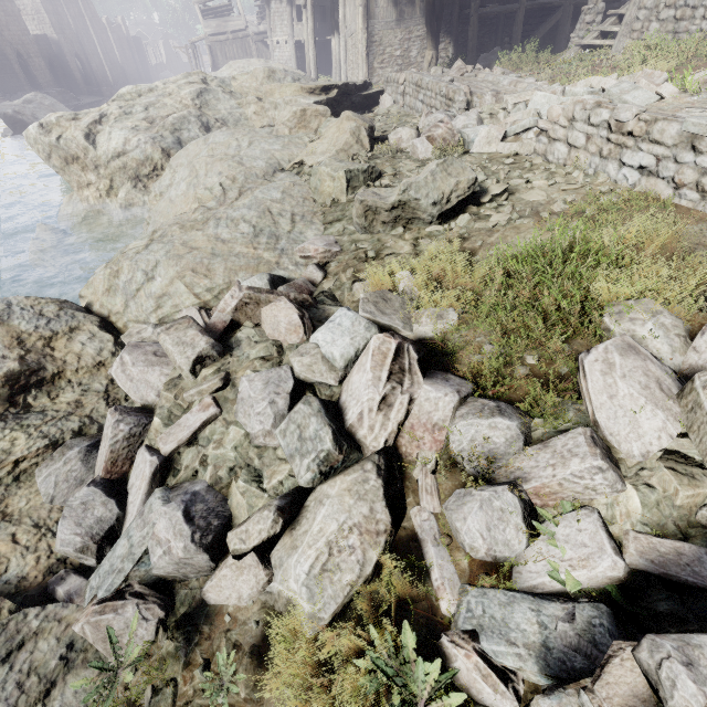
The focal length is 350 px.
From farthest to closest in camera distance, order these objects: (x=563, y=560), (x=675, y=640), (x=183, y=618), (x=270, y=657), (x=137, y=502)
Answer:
1. (x=137, y=502)
2. (x=183, y=618)
3. (x=270, y=657)
4. (x=563, y=560)
5. (x=675, y=640)

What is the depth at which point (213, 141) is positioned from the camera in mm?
8203

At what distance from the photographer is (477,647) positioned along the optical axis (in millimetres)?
1288

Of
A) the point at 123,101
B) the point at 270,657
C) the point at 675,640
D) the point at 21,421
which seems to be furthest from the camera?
the point at 123,101

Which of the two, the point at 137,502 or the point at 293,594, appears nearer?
the point at 293,594

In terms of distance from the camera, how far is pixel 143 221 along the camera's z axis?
9.29m

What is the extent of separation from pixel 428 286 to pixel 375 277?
464mm

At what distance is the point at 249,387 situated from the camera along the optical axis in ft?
7.70

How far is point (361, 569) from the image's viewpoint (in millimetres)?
1630

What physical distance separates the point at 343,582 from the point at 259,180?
611 centimetres

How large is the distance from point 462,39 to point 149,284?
23884mm

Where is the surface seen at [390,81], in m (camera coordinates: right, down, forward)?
(1.11, -8.14, 10.57)

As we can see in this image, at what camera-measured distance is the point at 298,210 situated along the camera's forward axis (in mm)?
4852

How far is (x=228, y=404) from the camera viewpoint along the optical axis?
2.56 m

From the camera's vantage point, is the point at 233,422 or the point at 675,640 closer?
the point at 675,640

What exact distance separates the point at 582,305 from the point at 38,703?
374 centimetres

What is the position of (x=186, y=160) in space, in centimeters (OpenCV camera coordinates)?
(-390, -449, 824)

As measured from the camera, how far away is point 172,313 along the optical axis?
146 inches

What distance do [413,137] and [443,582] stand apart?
627 cm

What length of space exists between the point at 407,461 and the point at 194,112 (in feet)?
40.0

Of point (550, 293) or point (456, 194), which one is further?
point (456, 194)

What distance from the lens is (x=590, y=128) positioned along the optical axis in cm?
366

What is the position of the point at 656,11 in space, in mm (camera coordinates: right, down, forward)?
(7224, -8146, 8422)
